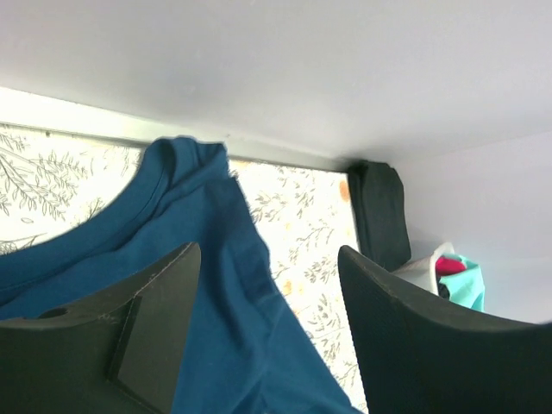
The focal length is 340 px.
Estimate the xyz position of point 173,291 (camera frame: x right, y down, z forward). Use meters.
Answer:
(-0.032, 0.027, 0.112)

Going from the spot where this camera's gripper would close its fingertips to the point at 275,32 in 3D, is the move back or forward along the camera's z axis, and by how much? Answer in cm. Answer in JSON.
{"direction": "forward", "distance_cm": 2.9}

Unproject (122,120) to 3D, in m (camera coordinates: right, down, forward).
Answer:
(-0.108, -0.067, 0.249)

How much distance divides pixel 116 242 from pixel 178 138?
0.308 feet

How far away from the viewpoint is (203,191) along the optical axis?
0.892ft

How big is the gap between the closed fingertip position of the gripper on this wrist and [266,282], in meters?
0.15

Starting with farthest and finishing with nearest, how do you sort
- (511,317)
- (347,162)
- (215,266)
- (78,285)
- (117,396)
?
(511,317) > (347,162) > (215,266) > (78,285) > (117,396)

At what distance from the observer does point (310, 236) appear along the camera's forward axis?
440 mm

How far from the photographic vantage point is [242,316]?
280 millimetres

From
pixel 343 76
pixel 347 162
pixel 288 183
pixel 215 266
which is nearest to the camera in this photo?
pixel 343 76

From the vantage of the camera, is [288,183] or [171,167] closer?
[171,167]

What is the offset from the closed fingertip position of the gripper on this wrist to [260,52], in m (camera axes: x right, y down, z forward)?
(-0.003, -0.110, 0.046)

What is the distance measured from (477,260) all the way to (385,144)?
0.39 meters

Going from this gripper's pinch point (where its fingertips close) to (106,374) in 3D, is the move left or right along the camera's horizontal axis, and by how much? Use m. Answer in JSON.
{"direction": "left", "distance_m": 0.031}

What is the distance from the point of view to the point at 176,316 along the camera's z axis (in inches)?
4.51

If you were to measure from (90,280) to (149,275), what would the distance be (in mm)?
121

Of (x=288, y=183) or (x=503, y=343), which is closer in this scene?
(x=503, y=343)

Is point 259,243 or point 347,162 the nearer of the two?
point 259,243

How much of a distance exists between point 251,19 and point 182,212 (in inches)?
5.69

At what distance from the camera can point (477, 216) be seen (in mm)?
711

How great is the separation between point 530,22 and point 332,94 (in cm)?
13.1

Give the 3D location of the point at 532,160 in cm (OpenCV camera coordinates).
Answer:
(51.2, -9.6, 64.9)

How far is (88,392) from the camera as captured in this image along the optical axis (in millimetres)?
64

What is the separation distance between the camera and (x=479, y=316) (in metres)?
0.07

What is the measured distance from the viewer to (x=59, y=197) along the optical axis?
200 mm

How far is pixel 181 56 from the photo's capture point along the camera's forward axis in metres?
0.19

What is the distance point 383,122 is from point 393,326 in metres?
0.35
